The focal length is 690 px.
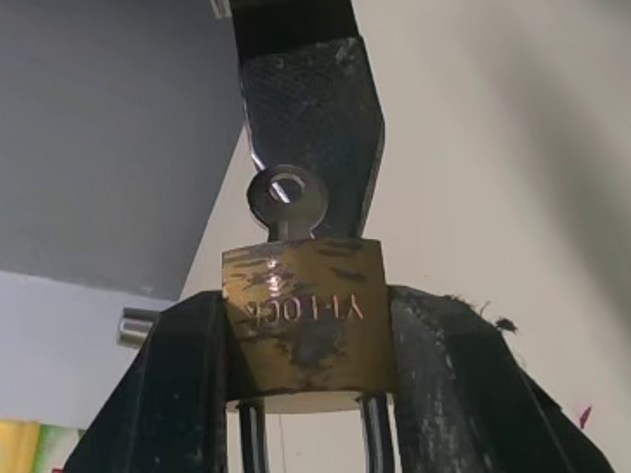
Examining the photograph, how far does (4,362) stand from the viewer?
2.531 ft

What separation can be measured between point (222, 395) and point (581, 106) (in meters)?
0.155

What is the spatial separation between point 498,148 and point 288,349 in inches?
6.21

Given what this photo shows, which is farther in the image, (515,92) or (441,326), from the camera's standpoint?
(515,92)

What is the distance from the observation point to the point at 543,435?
0.220 ft

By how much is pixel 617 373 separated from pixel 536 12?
119 millimetres

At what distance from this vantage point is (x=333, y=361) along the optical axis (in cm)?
9.2

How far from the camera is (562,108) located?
20.3cm

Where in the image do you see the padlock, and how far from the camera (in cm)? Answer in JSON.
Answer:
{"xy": [305, 323], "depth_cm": 9.3}

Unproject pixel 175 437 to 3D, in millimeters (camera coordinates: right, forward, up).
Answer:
(-14, 65, -20)

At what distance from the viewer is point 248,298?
0.313ft

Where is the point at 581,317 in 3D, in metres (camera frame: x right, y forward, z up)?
(0.067, 0.179, -0.021)

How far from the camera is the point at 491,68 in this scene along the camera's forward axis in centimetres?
24.3

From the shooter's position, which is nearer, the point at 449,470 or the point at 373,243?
the point at 449,470

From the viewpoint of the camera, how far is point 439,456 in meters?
0.076

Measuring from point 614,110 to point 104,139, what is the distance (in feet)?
2.268

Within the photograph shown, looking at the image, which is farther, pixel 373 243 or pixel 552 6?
pixel 552 6

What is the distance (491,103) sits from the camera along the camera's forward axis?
0.782 feet

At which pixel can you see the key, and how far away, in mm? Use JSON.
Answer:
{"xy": [285, 203], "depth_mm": 111}
